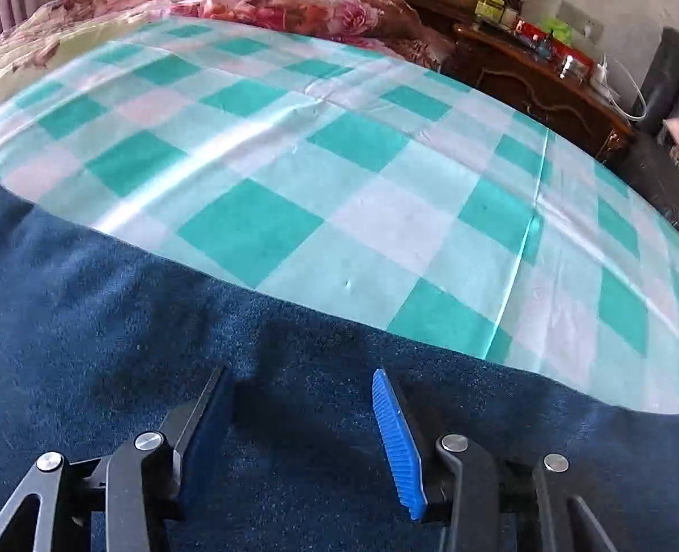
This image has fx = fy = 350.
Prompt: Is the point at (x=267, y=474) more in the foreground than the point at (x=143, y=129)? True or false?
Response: true

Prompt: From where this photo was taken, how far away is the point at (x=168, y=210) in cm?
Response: 17.0 centimeters

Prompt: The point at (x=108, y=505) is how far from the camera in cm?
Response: 4.6 centimeters

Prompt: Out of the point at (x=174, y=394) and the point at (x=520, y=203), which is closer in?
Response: the point at (x=174, y=394)

